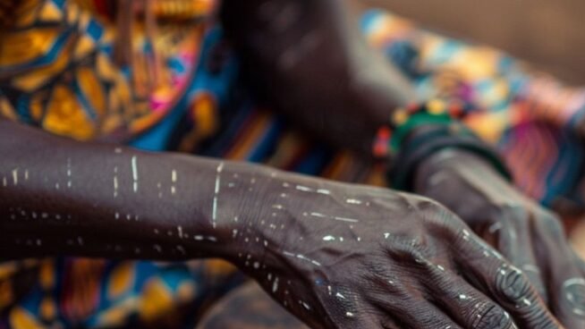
How wide should I open the fingers to get around the beaded bracelet at (428, 139)? Give it in centimetres. Digits only.
=> 7.5
For this image, determine the depth of the beaded bracelet at (428, 139). Give it in centimetres. Digits only.
=> 96.5
